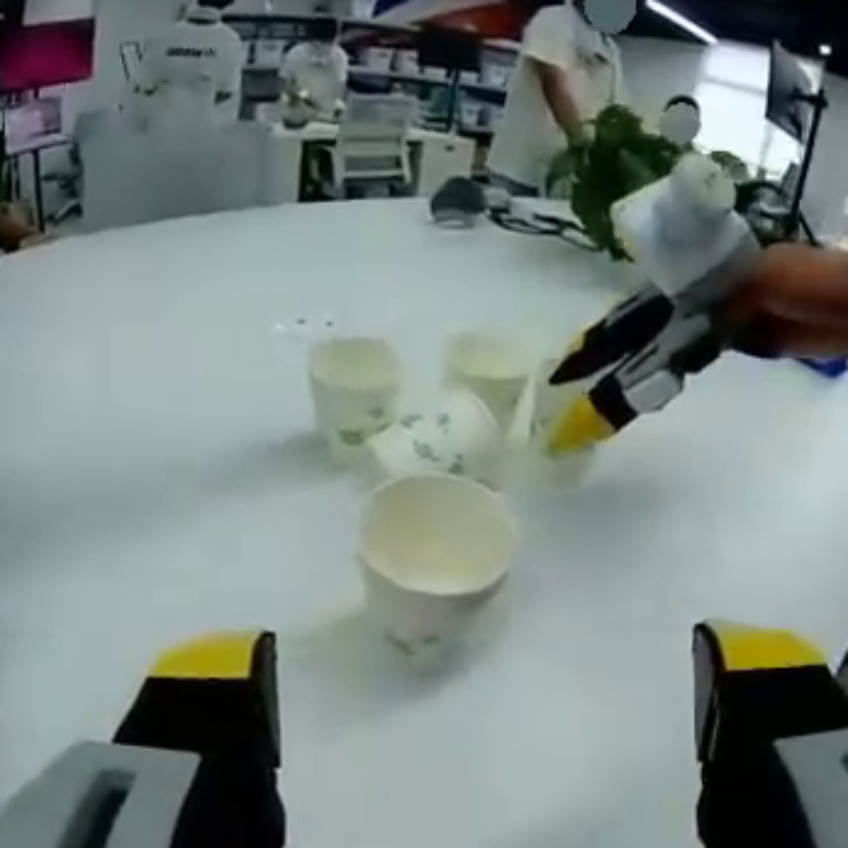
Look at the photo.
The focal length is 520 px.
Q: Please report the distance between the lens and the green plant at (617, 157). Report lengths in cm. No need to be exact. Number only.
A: 74
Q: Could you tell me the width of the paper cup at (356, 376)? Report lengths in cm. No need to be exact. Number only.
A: 6
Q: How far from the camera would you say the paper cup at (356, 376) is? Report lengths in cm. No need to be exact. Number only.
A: 37
